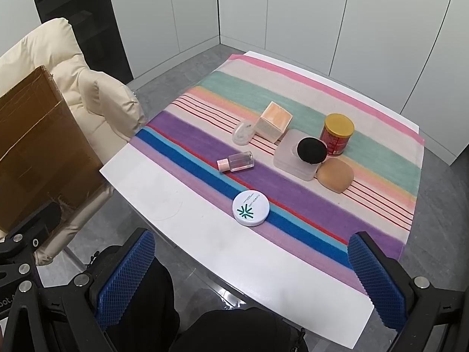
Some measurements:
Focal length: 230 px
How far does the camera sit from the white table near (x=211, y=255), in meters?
0.316
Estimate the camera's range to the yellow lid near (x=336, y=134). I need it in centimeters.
37.8
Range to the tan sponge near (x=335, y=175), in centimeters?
38.0
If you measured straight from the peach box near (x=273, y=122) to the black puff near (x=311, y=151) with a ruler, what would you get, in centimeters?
8.4
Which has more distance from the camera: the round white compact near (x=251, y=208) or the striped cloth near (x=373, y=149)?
striped cloth
